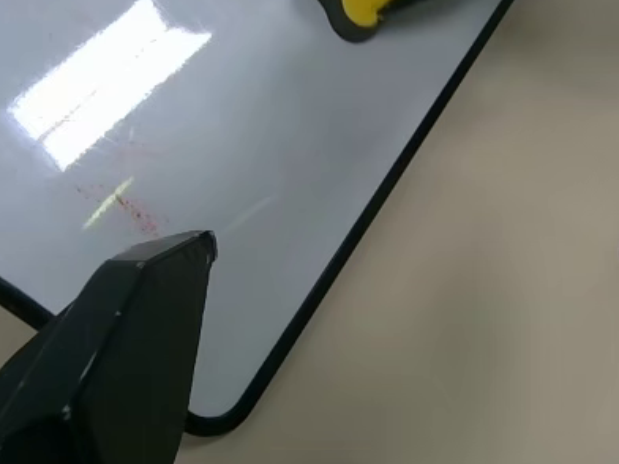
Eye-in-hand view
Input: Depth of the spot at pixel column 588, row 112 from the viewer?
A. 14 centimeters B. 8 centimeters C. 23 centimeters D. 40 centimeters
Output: C.
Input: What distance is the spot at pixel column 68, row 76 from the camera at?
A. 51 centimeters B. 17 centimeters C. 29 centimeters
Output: B.
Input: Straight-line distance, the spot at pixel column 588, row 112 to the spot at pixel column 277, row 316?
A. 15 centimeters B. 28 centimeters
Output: A.
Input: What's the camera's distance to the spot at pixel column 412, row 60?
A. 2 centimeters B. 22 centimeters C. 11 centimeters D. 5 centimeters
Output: B.
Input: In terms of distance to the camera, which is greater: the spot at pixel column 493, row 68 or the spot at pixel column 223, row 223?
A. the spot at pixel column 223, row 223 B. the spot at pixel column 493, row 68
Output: B.
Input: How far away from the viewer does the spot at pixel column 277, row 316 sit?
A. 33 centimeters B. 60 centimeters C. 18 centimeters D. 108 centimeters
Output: C.
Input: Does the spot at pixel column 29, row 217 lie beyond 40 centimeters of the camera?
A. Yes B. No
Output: B.
